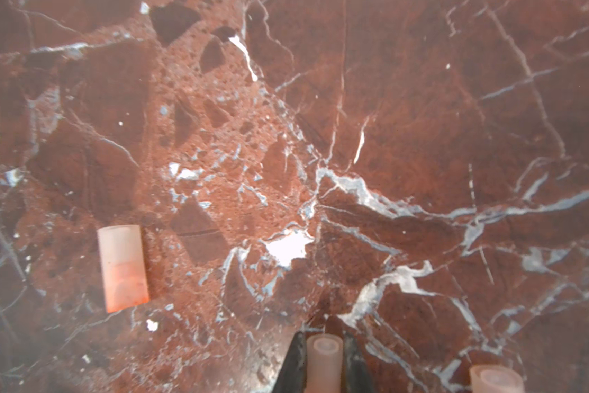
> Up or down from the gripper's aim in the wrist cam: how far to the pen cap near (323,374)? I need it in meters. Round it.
0.01 metres down
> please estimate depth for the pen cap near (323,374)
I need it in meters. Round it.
0.09 metres
